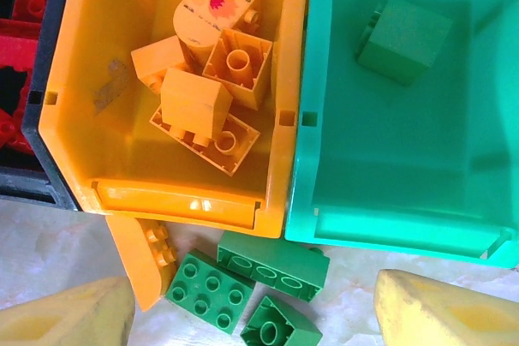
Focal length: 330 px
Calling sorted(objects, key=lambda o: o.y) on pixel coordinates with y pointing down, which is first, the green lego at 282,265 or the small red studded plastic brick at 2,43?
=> the small red studded plastic brick
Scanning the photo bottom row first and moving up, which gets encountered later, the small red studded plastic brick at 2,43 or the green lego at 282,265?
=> the small red studded plastic brick
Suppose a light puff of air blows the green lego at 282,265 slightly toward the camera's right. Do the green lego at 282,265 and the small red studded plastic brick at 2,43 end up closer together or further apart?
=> further apart
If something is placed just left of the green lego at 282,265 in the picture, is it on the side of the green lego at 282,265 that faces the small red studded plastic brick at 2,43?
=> yes
